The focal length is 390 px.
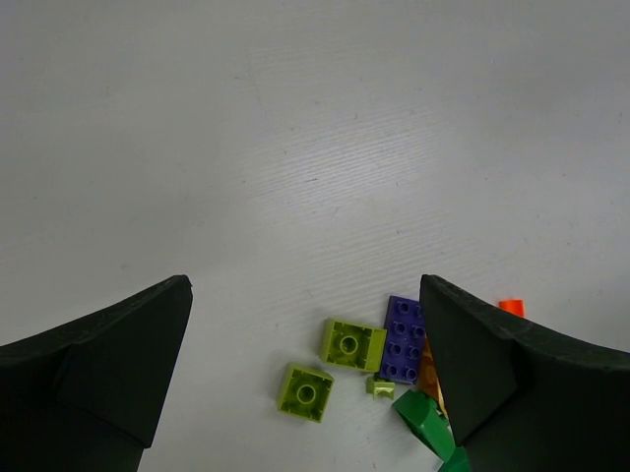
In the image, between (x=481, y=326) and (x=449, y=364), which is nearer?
(x=481, y=326)

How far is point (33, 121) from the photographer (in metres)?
0.268

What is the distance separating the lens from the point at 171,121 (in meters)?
0.287

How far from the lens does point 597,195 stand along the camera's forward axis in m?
0.357

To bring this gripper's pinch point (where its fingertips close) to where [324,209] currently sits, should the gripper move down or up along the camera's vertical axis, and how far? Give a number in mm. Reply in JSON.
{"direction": "up", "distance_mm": 41}

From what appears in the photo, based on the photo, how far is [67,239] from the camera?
0.265 meters

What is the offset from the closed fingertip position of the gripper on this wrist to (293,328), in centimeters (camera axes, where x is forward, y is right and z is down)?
(14.1, -1.2, 5.0)

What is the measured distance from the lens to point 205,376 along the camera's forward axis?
0.275m

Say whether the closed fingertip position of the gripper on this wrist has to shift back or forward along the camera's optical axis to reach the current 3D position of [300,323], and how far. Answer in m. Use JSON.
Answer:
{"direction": "forward", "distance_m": 0.142}

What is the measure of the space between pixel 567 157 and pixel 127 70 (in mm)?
384

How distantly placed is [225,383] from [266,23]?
0.926ft

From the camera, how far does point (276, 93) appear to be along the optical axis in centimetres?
30.5

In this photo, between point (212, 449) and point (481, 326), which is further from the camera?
point (212, 449)

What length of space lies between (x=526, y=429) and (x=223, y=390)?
239mm

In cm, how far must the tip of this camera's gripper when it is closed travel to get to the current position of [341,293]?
15.4

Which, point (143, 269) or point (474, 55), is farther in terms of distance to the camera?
point (474, 55)

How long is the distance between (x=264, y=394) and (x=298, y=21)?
0.297 metres

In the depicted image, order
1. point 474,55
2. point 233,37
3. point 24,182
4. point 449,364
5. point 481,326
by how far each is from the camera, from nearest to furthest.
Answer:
point 481,326 < point 449,364 < point 24,182 < point 233,37 < point 474,55

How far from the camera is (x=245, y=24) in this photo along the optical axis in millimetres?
305

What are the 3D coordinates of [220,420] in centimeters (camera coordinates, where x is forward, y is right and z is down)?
(27.4, -7.0, 12.8)

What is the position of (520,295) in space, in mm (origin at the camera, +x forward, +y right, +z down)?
(331, 175, 47)

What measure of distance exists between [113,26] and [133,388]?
0.289m

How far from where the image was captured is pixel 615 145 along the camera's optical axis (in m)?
0.367

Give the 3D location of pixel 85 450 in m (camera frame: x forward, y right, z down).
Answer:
(0.084, -0.051, 0.046)

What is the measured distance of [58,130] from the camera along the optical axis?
271 mm

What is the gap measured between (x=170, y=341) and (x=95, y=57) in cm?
25.2

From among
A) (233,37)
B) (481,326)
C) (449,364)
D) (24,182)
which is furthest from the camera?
(233,37)
